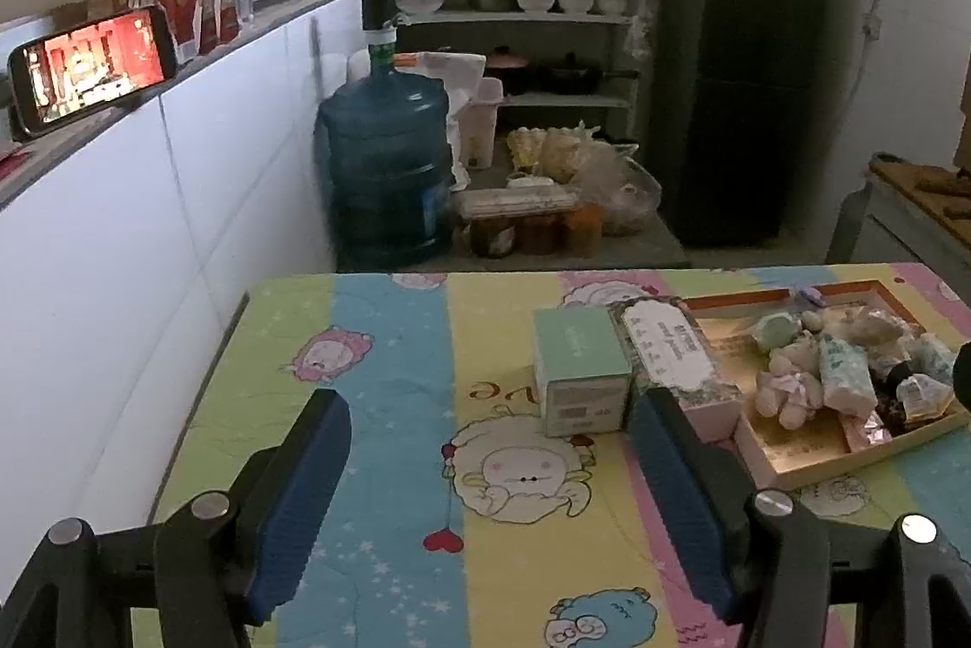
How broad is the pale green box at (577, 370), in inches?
2.9 in
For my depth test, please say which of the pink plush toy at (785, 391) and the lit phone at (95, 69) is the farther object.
the pink plush toy
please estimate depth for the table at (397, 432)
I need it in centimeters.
41.9 cm
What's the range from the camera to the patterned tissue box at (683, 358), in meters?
0.405 m
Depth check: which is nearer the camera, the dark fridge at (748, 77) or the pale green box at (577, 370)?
the pale green box
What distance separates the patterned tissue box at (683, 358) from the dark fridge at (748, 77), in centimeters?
179.9 cm
